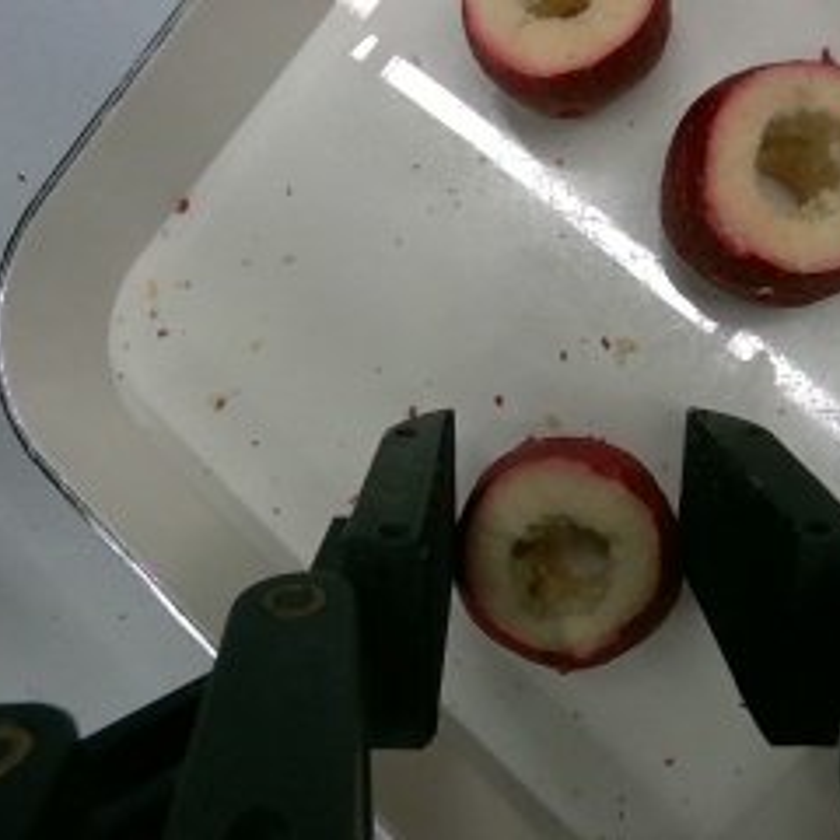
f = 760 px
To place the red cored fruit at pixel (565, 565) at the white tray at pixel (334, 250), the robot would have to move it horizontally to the left in the image.
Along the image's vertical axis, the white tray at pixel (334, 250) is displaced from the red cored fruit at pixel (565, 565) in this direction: up.
